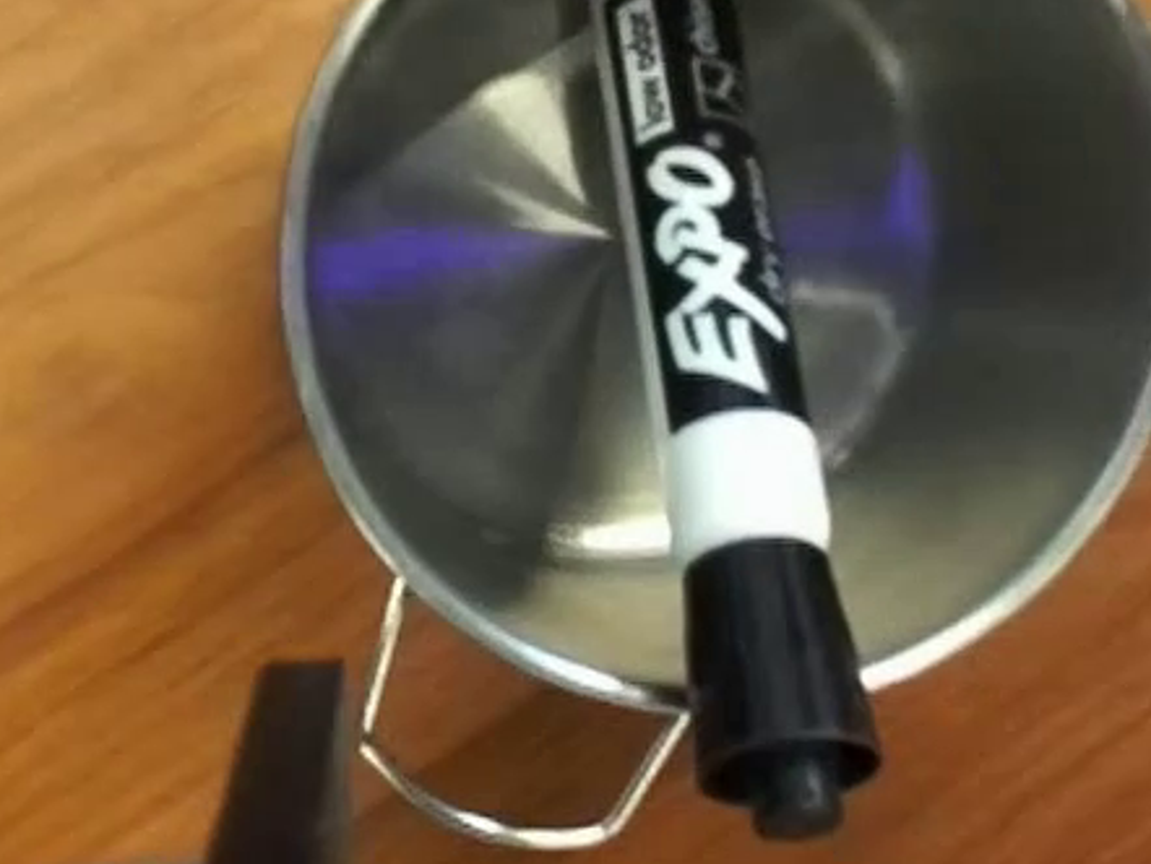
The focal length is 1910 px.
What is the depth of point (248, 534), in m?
0.257
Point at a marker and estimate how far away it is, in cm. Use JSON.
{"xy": [766, 636], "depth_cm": 18.2}
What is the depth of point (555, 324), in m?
0.255
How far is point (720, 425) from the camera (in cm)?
19.5
